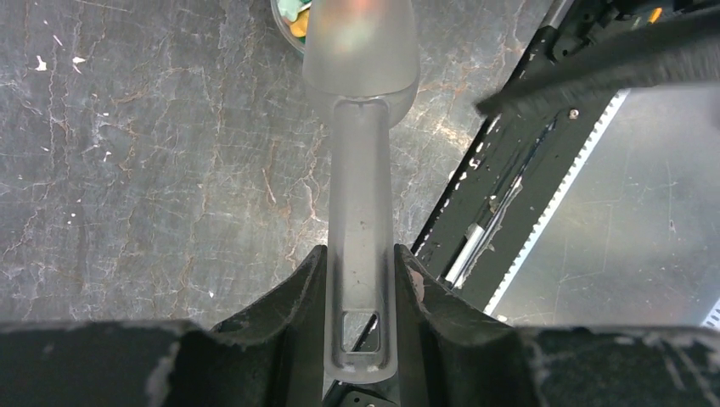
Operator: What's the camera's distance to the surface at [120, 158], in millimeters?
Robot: 303 millimeters
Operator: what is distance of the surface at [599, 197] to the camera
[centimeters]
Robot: 43.3 centimeters
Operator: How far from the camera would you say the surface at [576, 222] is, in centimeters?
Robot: 43.4 centimeters
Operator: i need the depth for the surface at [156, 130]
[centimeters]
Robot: 30.5 centimeters
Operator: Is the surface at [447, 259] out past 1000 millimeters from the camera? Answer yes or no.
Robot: no
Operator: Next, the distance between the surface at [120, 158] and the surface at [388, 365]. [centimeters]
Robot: 29.4 centimeters
